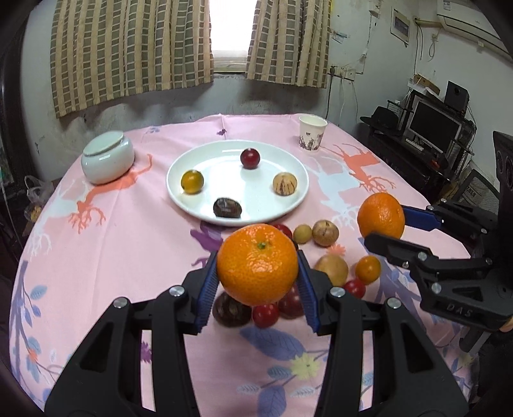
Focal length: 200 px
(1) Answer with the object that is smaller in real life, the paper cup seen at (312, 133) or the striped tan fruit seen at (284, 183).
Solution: The striped tan fruit.
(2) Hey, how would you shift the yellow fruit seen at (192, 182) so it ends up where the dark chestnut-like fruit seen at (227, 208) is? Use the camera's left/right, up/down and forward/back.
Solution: Right: 6.5 centimetres / down: 4.1 centimetres / back: 3.6 centimetres.
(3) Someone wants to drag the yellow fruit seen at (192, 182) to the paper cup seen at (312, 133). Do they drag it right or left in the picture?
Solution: Right.
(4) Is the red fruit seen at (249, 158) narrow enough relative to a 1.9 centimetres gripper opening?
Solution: No.
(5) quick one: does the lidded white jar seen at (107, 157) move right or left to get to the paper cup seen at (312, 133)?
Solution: Right.
